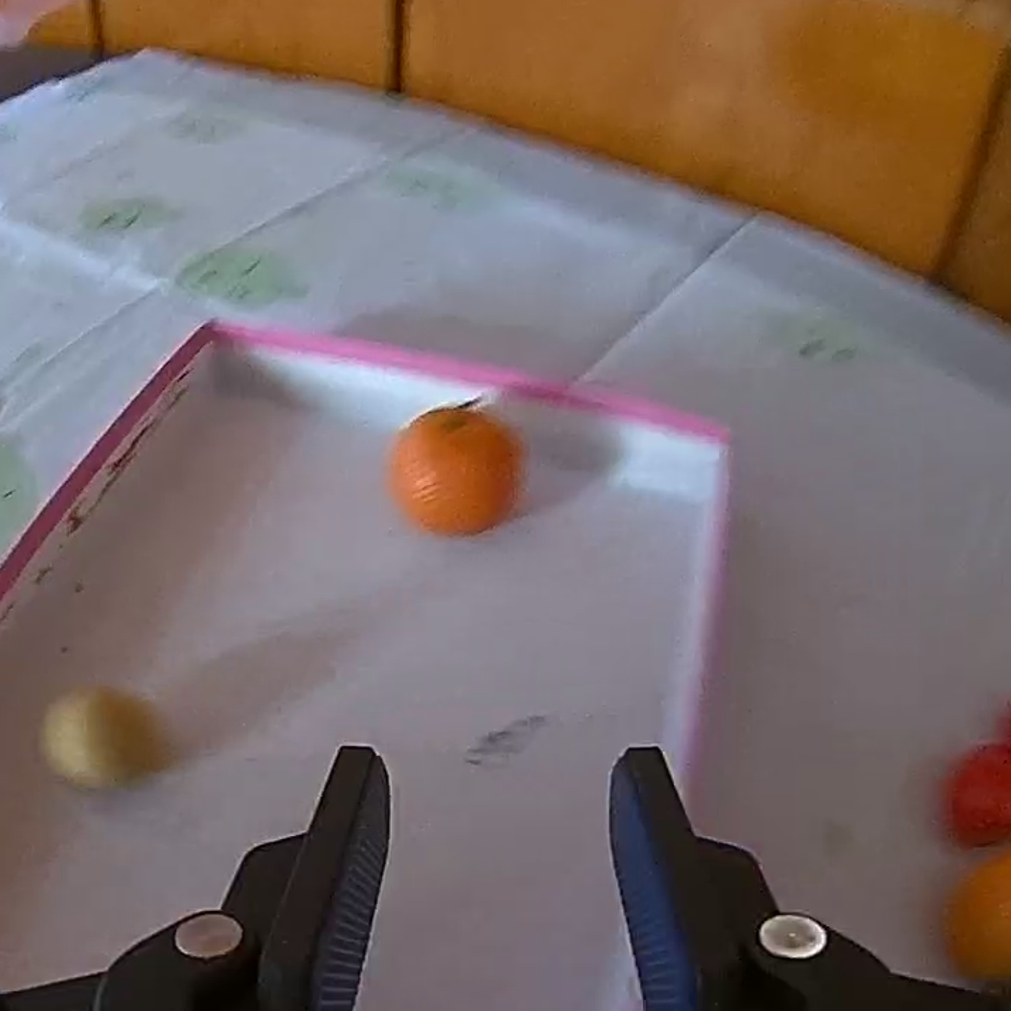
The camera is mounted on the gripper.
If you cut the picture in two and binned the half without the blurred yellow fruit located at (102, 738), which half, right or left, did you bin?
right
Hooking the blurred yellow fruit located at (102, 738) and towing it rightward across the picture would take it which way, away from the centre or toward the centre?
toward the centre
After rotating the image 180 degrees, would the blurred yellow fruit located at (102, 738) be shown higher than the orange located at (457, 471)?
yes
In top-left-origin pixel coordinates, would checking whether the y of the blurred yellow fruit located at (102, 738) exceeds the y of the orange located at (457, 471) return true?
yes
